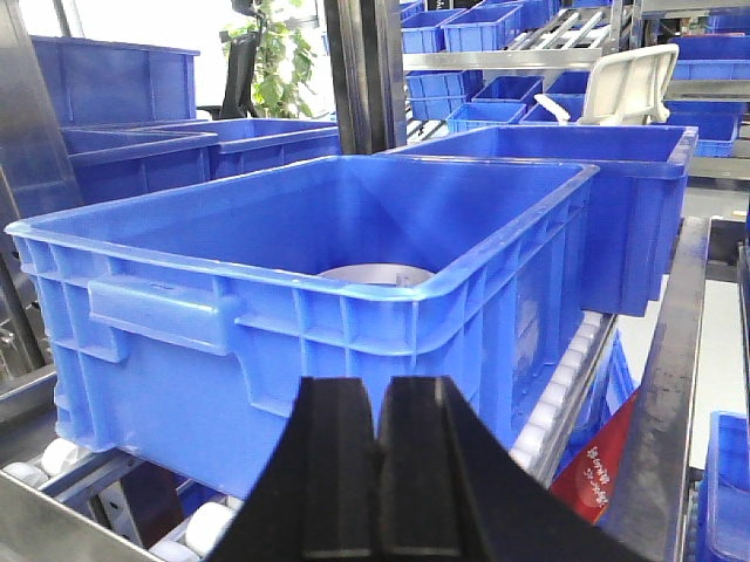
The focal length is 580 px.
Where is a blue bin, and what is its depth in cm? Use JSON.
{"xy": [353, 234], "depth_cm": 73.4}
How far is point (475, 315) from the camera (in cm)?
31.2
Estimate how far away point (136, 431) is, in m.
0.391
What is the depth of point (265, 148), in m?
0.914
